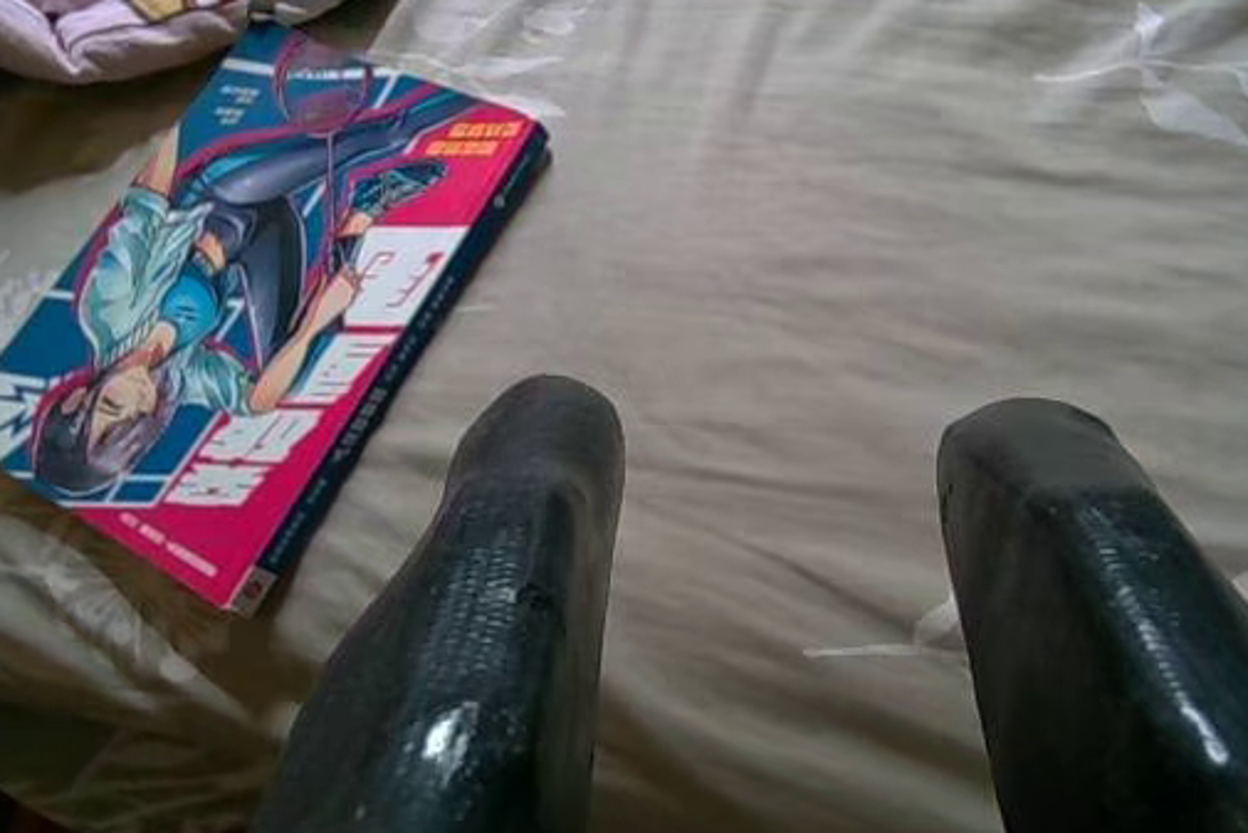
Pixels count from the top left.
the comic book depth from viewpoint (cm):
36.4
the comic book est. width (cm):
20.2
